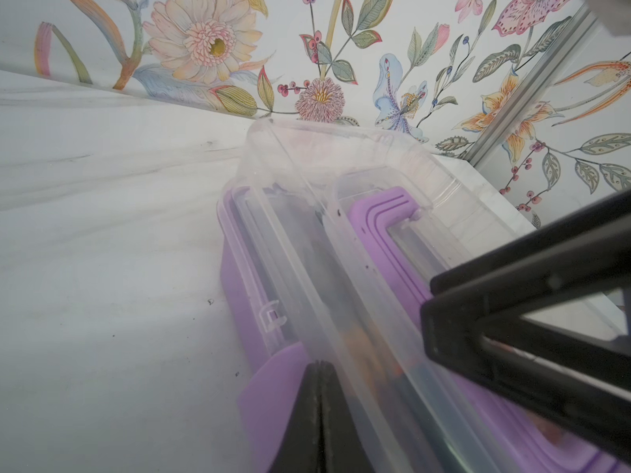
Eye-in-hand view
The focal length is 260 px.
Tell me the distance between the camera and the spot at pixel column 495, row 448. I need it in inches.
3.1 inches.
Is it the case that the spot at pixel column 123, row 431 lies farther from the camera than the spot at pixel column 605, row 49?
No.
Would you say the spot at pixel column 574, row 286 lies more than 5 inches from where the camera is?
No.
